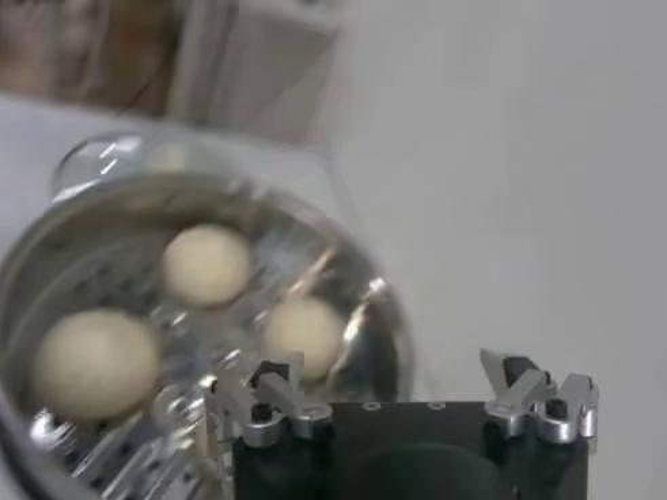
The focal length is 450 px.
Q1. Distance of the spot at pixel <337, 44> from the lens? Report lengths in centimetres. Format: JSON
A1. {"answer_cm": 94.2}

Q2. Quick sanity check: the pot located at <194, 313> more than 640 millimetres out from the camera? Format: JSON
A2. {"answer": false}

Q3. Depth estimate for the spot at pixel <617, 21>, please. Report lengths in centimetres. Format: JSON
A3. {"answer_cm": 43.8}

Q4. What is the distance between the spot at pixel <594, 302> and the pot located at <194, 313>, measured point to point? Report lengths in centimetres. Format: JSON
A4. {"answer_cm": 40.3}

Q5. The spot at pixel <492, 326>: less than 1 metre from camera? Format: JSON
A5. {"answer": true}

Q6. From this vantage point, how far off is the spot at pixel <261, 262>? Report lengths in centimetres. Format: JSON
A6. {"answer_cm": 45.4}

